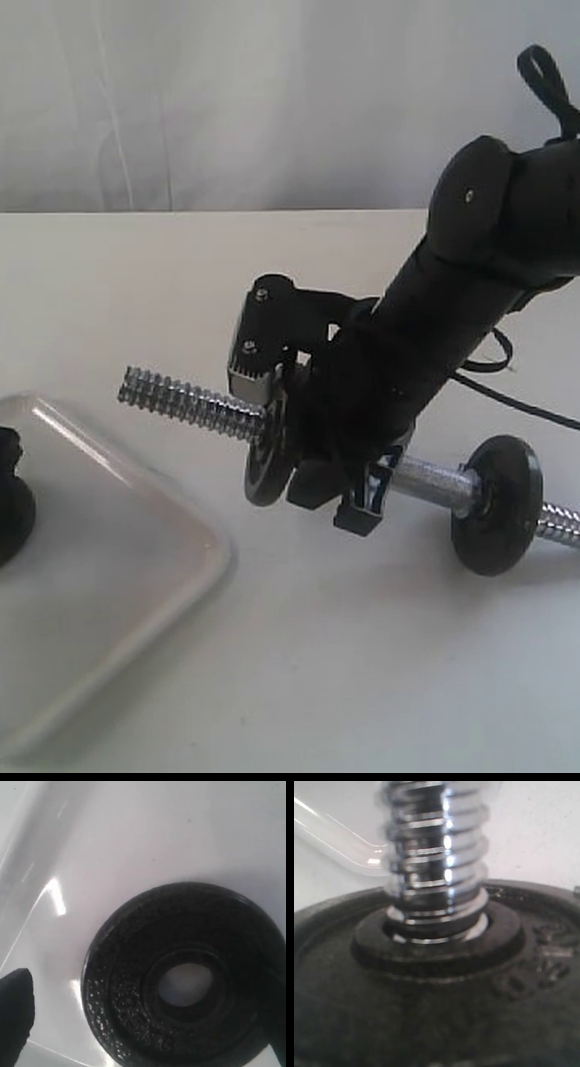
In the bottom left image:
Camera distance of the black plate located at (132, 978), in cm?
12.8
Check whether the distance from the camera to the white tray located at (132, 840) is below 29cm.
yes
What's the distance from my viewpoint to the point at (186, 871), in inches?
5.4
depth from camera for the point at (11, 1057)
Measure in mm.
104
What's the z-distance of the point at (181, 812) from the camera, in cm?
13.3
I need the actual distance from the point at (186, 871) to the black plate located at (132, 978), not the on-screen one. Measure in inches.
2.2
